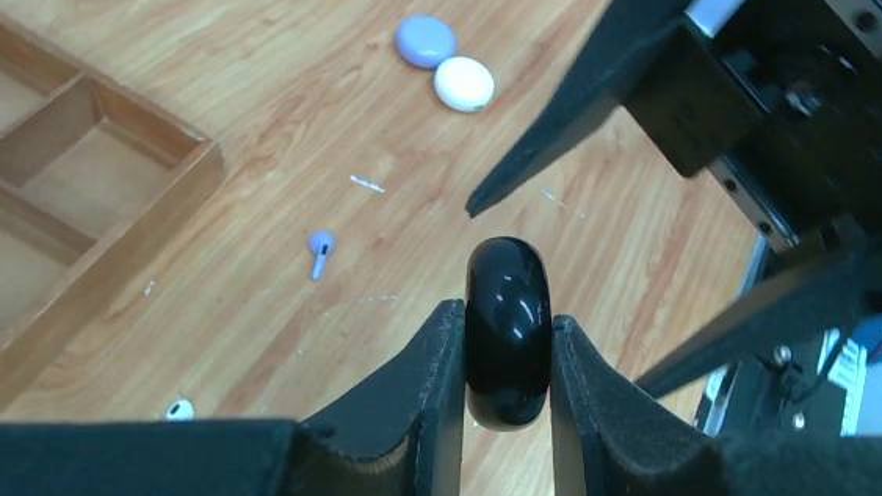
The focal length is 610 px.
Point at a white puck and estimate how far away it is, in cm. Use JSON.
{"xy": [464, 82], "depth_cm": 49.6}
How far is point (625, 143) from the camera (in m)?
0.550
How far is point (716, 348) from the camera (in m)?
0.180
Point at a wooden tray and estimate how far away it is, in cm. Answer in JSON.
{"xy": [105, 174], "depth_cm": 38.7}
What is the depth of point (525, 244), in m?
0.154
